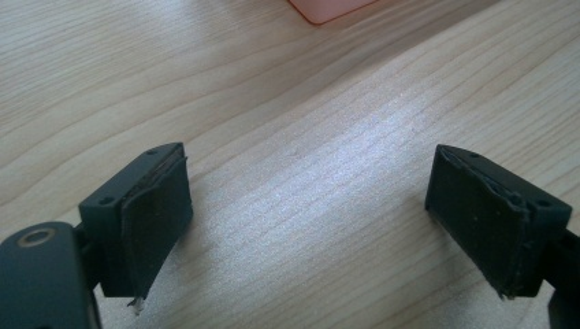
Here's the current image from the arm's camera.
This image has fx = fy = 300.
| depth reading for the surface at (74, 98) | 5 inches |
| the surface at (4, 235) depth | 4 inches |
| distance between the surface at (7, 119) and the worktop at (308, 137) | 5 inches |
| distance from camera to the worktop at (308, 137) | 5 inches |
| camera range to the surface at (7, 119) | 5 inches |
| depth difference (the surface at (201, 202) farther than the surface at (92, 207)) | 2 inches |
